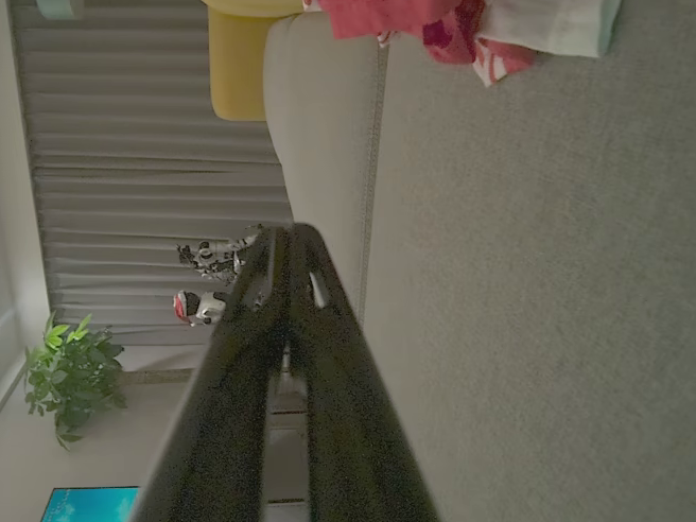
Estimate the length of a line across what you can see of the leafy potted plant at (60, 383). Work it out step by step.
True span ≈ 68.4 cm
Endpoints: (28, 409), (112, 342)
Span in pixels = √((112 - 28)² + (409 - 342)²) = 107 px
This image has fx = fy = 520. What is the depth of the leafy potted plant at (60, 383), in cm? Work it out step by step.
Depth = focal length · true span / span in pixels = 520 · 68.4 / 107 = 332.4 cm
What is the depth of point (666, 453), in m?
0.148
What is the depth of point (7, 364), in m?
3.926
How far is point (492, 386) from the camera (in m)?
0.235
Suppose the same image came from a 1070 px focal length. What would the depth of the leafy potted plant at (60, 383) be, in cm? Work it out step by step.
Depth = focal length · true span / span in pixels = 1070 · 68.4 / 107 = 684.0 cm
